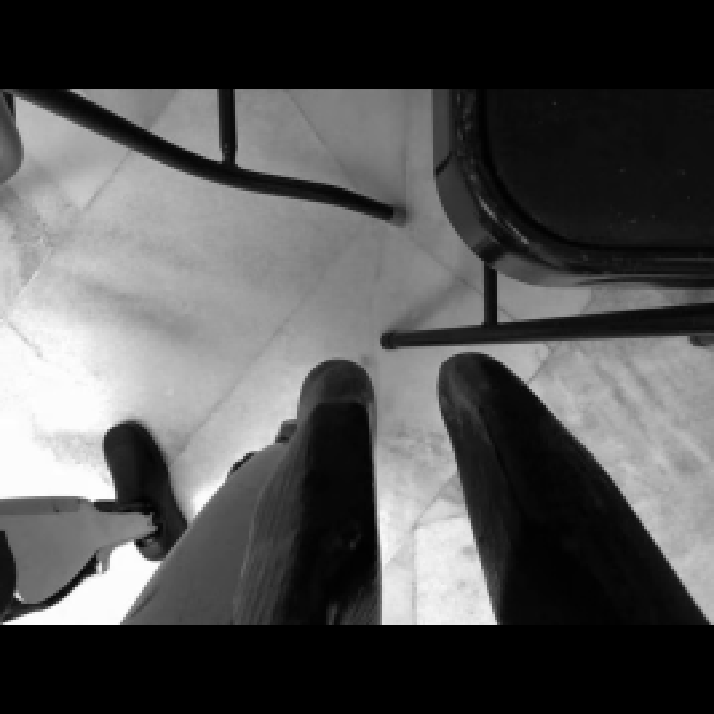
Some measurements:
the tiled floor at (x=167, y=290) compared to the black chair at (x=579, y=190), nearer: the black chair
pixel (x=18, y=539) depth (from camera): 351 mm
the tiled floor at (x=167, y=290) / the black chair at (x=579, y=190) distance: 560 mm
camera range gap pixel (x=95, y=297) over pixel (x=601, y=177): 417 mm
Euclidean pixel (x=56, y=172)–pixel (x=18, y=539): 516 mm
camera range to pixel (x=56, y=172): 631 mm
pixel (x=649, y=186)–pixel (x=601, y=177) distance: 24 mm
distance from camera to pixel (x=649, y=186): 217 mm
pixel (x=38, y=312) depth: 636 mm
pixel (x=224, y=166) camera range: 479 mm
